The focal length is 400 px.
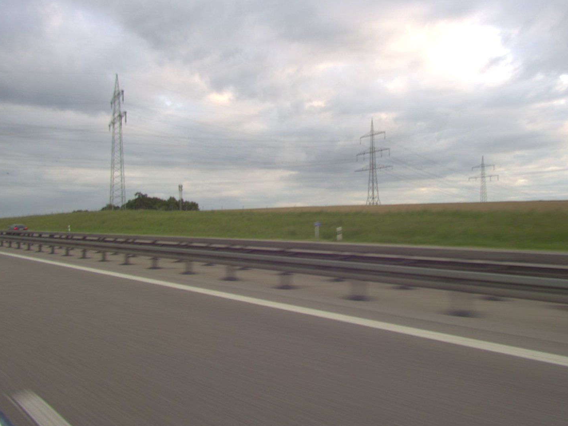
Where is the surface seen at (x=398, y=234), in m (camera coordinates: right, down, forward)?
(8.04, 1.44, 27.47)

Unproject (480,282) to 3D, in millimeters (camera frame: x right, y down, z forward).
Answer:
(2933, 1012, 5769)

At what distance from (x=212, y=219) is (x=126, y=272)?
131 ft

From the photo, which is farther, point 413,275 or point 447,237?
point 447,237

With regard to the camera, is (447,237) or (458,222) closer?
(447,237)

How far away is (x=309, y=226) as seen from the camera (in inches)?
1495

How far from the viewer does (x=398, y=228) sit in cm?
2896

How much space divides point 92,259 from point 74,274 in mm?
6352

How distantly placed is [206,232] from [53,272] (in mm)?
30930

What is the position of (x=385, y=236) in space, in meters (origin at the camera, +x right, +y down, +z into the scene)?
(6.74, 1.49, 26.00)

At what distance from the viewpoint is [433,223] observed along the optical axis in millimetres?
29082

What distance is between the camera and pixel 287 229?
38.3 metres

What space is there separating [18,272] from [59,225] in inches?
3055

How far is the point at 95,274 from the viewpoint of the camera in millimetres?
11651

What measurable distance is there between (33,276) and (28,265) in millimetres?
3703

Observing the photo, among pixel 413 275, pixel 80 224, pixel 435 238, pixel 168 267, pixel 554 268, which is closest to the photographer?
pixel 413 275

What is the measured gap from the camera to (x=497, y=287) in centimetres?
555

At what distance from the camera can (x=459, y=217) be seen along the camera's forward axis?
30776 millimetres

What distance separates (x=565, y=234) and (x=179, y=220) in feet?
150

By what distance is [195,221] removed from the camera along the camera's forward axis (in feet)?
174

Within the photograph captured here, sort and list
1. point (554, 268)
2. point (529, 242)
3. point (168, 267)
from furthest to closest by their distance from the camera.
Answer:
point (529, 242), point (168, 267), point (554, 268)

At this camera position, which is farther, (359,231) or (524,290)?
(359,231)

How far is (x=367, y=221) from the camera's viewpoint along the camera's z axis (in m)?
34.2
